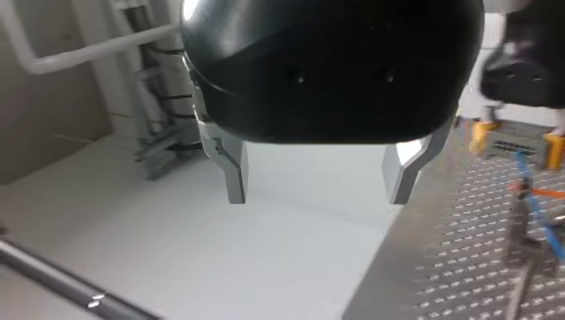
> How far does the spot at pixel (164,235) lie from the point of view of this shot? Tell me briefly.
It's about 165 centimetres away.
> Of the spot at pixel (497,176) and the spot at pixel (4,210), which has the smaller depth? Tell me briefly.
The spot at pixel (497,176) is nearer.
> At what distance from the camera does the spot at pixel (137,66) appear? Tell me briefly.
Somewhere near 191 centimetres.
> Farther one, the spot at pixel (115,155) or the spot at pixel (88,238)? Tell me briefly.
Looks like the spot at pixel (115,155).
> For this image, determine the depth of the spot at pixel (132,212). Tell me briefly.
I'd say 181 centimetres.
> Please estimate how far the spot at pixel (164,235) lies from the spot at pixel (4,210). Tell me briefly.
Estimated: 90 centimetres.
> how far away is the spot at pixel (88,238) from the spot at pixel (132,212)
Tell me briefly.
That's roughly 21 centimetres.
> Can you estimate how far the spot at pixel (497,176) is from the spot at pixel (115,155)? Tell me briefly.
~218 centimetres
